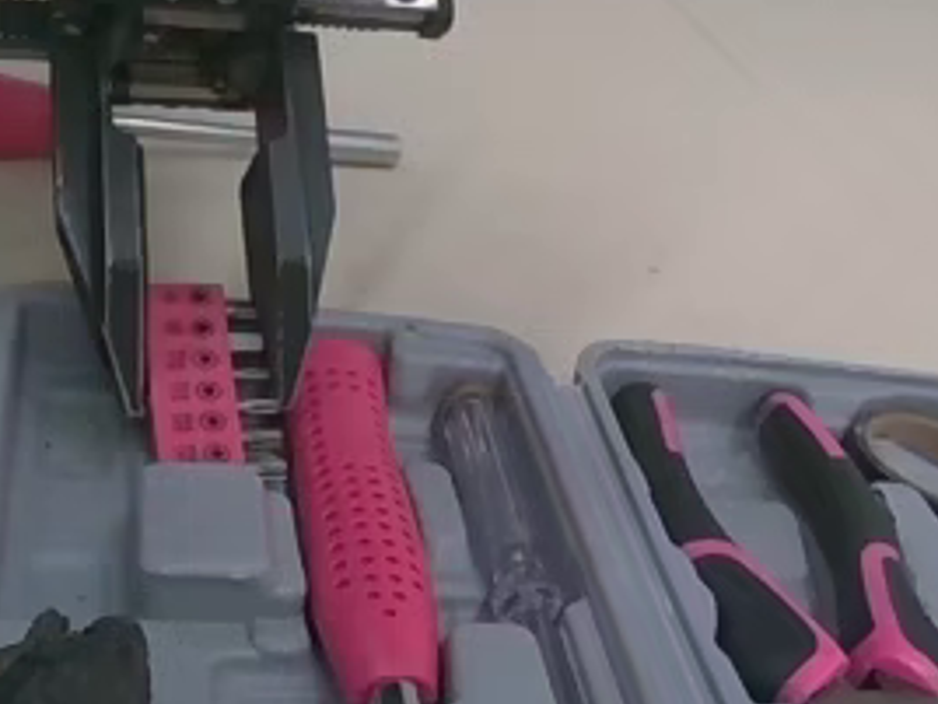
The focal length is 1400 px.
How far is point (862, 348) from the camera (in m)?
0.394
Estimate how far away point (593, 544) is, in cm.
25.7
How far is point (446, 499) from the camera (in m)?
0.269
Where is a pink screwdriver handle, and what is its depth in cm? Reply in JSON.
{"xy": [376, 621], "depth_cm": 22.9}
